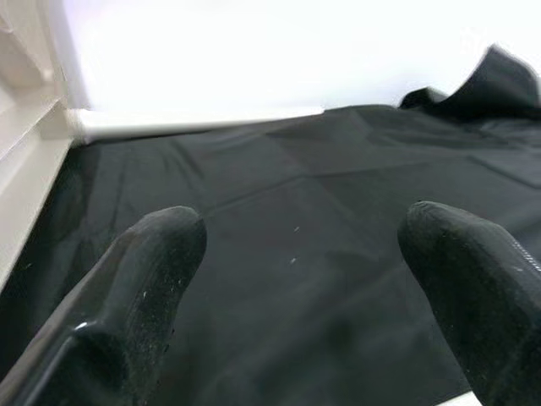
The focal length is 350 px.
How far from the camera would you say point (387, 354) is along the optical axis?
0.153m

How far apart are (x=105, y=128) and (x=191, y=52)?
0.174 meters

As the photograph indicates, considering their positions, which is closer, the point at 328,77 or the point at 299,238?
the point at 299,238

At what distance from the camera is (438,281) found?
3.21 inches

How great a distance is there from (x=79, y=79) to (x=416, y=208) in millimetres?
524

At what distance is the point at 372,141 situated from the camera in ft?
1.388

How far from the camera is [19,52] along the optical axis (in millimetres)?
290

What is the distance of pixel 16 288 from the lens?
0.612 feet

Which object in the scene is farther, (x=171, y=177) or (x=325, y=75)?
(x=325, y=75)

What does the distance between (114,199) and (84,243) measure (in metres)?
0.075

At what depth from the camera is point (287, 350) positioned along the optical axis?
15.5 centimetres

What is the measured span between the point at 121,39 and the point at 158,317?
51.4 centimetres

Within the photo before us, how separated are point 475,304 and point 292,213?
0.651ft

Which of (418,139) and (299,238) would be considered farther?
(418,139)

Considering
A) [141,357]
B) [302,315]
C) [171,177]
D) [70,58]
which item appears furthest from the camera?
[70,58]

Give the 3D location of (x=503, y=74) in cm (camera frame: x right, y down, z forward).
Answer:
(35.1, -19.5, 52.5)

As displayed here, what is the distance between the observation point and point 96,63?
0.479 metres

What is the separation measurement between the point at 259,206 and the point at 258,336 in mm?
127

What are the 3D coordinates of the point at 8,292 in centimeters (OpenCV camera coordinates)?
(-14.4, 4.9, 18.5)

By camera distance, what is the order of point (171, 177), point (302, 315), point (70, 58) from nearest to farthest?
point (302, 315)
point (171, 177)
point (70, 58)

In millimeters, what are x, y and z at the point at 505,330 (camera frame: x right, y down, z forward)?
(41, 23, 61)

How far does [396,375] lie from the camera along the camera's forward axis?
5.65 inches

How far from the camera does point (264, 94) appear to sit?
567 millimetres
